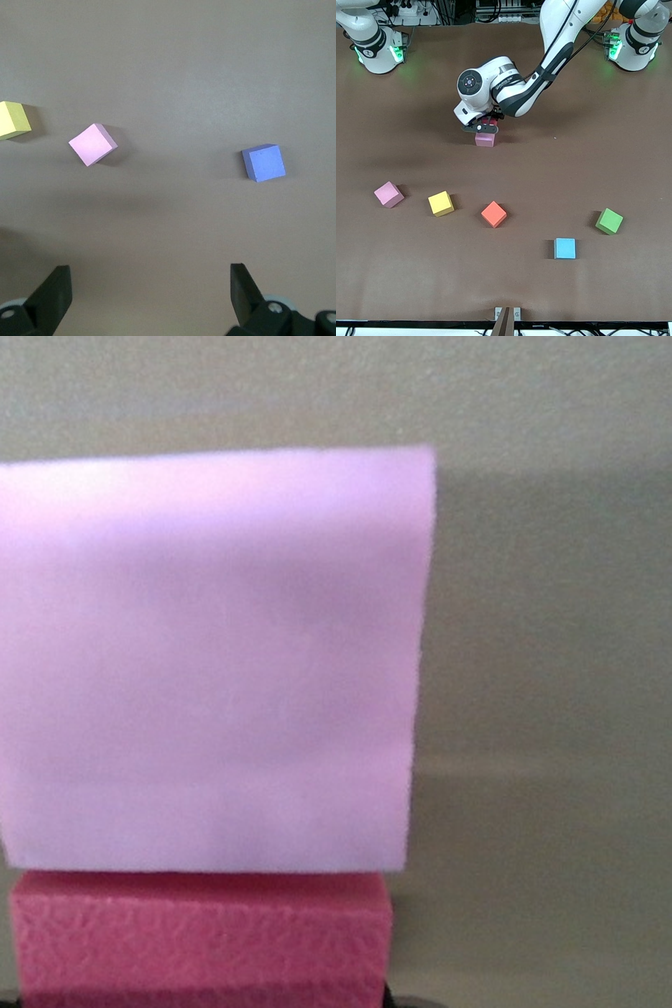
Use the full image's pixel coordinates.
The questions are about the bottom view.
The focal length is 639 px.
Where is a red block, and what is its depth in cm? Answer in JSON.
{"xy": [204, 977], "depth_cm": 9.9}
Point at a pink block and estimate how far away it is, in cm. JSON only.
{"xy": [196, 665], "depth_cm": 8.1}
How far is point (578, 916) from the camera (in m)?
0.165
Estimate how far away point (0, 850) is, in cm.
16.7
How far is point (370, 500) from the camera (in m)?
0.073
